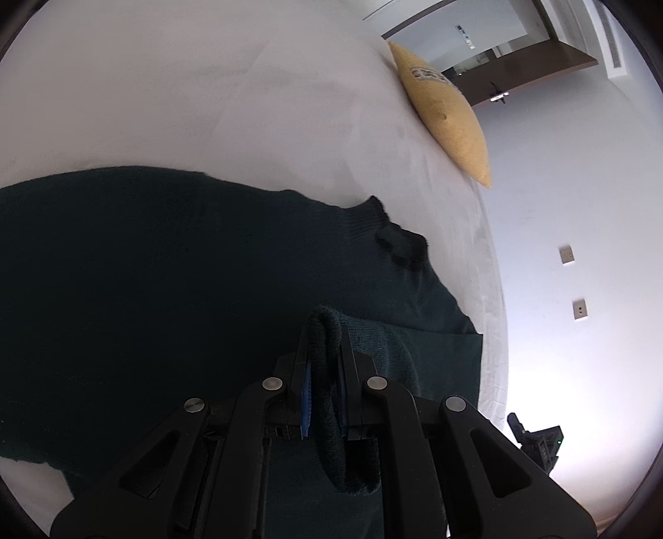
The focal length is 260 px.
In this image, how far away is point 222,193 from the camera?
5.83 inches

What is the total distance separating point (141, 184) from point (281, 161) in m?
0.13

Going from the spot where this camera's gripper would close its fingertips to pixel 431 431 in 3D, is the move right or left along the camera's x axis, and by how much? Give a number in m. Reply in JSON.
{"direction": "right", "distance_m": 0.034}

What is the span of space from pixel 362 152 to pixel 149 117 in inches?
10.04

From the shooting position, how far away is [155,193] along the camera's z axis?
11.6 cm

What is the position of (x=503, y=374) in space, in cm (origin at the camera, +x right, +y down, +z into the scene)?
(51.9, 30.8, 55.4)

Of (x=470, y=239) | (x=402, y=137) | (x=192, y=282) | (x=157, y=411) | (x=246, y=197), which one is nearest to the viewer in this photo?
(x=157, y=411)

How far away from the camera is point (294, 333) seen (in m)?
0.17

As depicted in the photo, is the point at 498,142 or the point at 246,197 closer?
the point at 246,197

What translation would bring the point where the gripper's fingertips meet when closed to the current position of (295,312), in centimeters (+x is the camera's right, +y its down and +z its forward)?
(-1.8, -0.4, 4.1)

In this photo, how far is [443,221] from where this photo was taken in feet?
1.43

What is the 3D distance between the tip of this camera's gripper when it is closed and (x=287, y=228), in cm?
8.5

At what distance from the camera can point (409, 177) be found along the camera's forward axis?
0.38m

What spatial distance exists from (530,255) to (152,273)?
196.6 cm

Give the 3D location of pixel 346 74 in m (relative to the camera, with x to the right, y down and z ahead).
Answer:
(0.042, -0.345, 0.364)

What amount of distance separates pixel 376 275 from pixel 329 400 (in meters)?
0.15

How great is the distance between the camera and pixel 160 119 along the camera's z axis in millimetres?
137

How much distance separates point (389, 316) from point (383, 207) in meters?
0.12

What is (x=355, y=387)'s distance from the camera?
0.08 meters

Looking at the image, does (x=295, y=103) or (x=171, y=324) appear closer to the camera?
(x=171, y=324)

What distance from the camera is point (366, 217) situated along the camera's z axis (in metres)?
0.25

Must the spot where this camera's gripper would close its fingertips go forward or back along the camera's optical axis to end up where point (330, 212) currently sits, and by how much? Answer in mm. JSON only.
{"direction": "forward", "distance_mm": 90}

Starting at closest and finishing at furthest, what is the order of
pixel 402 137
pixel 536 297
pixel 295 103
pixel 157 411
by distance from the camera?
pixel 157 411 → pixel 295 103 → pixel 402 137 → pixel 536 297

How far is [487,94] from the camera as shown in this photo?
62.51 inches

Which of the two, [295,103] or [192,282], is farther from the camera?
[295,103]

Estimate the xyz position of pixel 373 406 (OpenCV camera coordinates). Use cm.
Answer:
(1.6, 4.4, 7.2)

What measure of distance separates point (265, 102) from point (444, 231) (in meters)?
0.36
